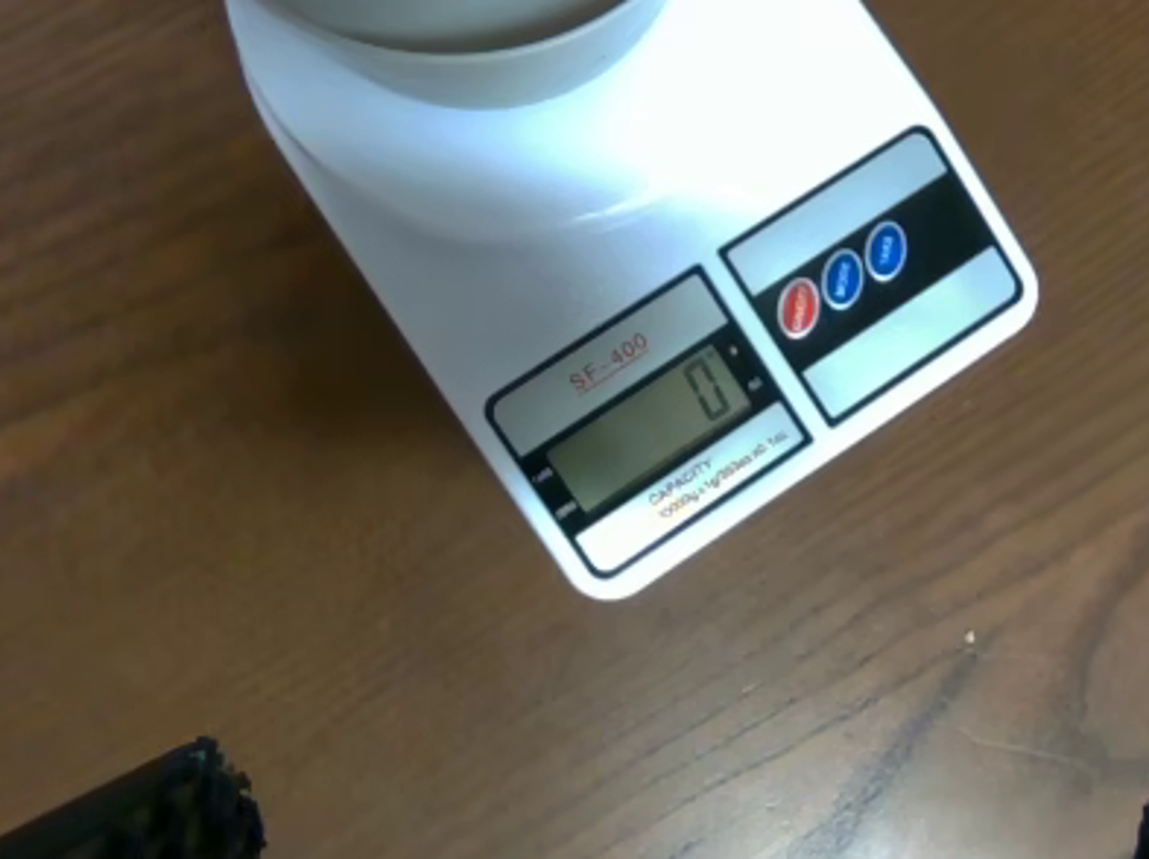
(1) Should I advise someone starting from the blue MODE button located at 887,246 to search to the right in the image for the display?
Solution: No.
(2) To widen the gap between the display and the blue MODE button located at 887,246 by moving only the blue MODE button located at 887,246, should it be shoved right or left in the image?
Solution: Right.
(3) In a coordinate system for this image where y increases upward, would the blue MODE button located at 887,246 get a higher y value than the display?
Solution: Yes.
